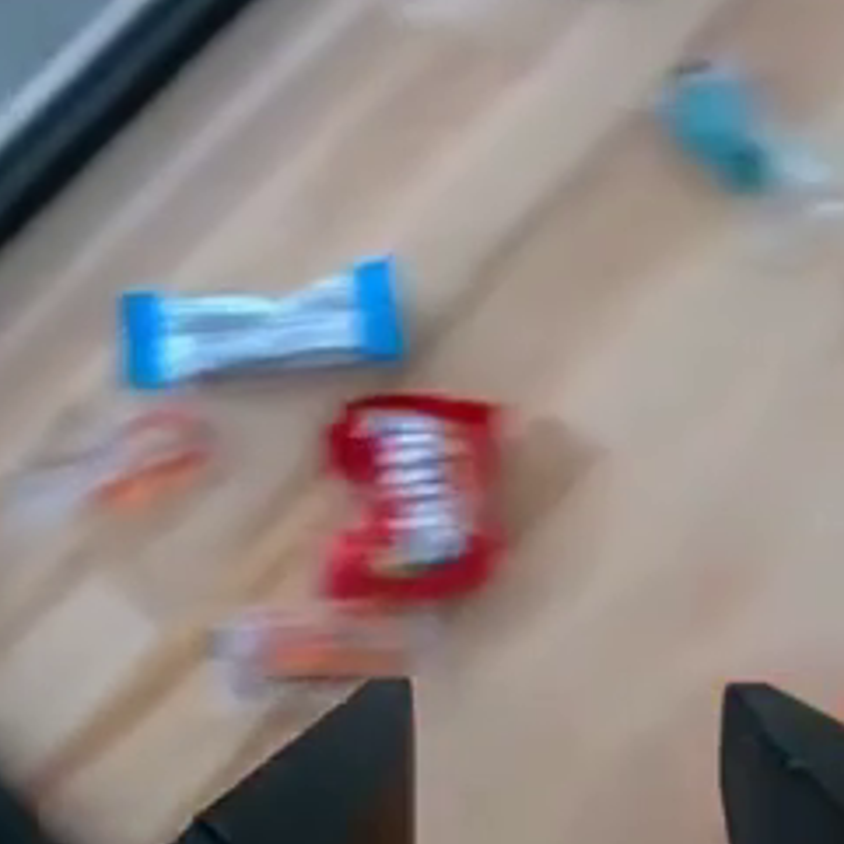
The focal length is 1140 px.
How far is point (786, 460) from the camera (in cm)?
35.7
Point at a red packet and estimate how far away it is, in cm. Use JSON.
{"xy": [407, 439], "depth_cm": 34.1}
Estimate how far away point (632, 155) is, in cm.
38.3
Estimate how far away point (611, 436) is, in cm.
36.4
